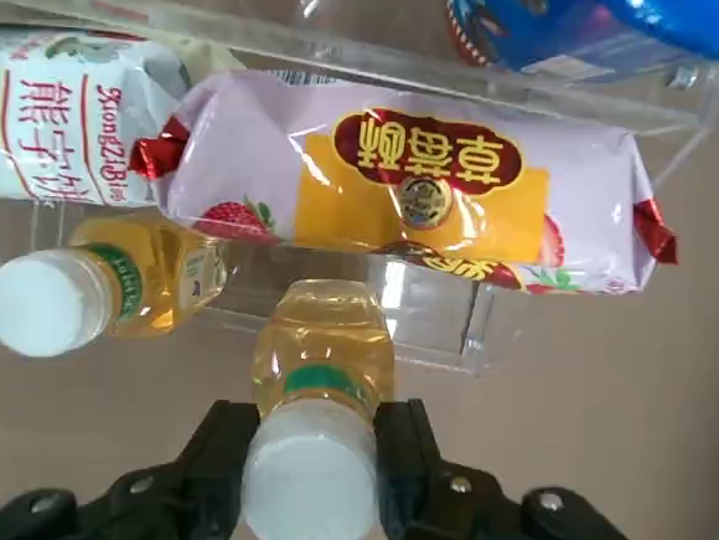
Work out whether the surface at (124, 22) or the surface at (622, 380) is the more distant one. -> the surface at (622, 380)
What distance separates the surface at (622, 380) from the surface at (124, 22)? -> about 37.7 centimeters
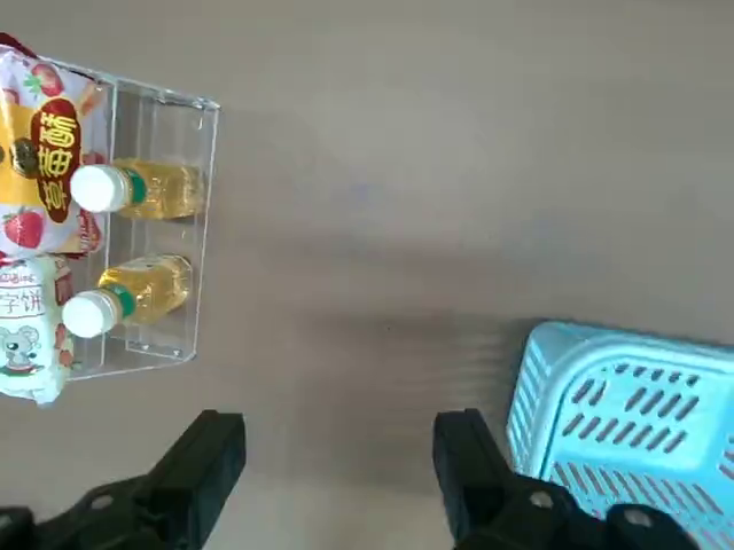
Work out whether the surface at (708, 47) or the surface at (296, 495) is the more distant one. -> the surface at (296, 495)
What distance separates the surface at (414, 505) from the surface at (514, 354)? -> about 24.8 centimeters
